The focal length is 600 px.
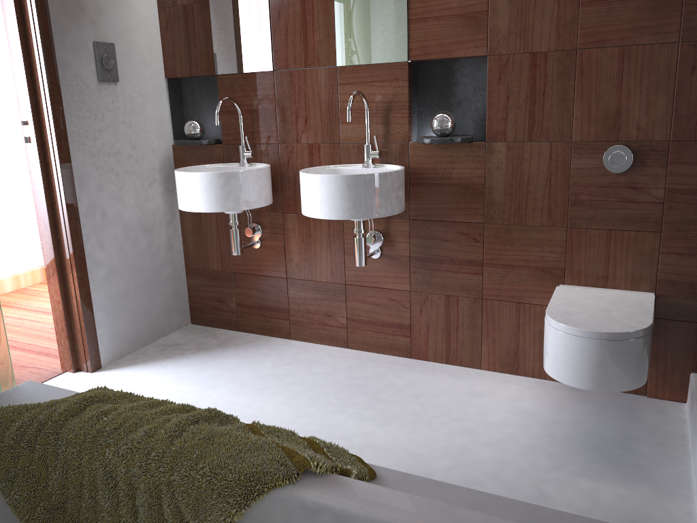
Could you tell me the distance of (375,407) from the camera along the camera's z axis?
228 centimetres

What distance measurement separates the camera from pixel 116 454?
1132mm

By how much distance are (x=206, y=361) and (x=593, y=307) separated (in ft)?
5.49

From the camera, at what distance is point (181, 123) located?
3.08 metres

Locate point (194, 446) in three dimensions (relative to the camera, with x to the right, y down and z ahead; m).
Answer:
(-0.28, 0.34, 1.11)

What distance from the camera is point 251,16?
2.65m

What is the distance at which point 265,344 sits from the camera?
9.66 ft

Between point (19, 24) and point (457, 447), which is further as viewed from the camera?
point (19, 24)

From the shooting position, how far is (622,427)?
2.08m

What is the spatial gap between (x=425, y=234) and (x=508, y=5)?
3.03 feet

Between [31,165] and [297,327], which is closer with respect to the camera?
[31,165]

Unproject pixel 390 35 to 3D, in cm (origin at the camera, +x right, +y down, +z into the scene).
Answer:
(17, -90, 240)

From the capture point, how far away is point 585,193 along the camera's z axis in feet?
7.27

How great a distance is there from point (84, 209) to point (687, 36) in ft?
7.78

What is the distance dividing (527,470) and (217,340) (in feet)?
5.54

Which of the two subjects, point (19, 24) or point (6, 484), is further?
point (19, 24)

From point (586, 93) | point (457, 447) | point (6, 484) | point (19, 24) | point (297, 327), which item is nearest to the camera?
point (6, 484)

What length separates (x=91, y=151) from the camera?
259 cm

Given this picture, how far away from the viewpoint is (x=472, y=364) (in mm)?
2584

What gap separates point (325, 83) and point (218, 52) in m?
0.57

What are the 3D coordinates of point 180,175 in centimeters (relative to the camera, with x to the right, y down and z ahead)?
(-70, -36, 253)

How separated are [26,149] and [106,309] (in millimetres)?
757

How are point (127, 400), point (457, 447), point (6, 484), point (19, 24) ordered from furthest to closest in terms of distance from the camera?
point (19, 24) → point (457, 447) → point (127, 400) → point (6, 484)
